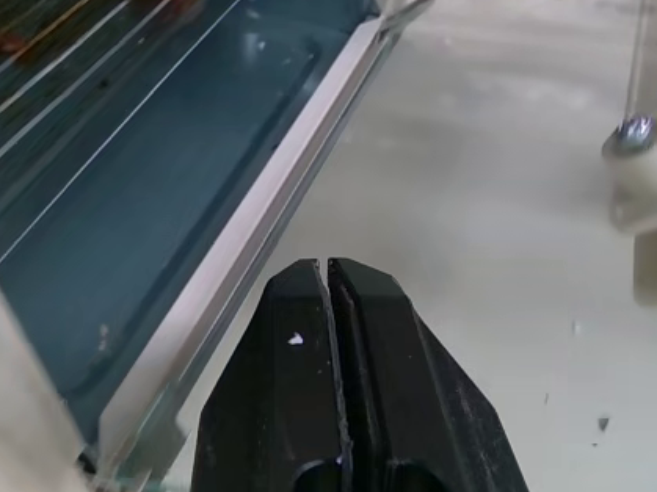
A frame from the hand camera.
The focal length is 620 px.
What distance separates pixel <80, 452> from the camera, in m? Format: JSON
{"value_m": 0.139}

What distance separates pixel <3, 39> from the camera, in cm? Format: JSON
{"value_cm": 20.3}

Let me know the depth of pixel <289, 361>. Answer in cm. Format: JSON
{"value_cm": 6.9}

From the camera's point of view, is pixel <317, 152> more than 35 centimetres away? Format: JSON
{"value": false}

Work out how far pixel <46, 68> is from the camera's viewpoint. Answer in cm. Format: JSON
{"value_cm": 19.8}

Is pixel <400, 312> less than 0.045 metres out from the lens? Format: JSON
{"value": false}

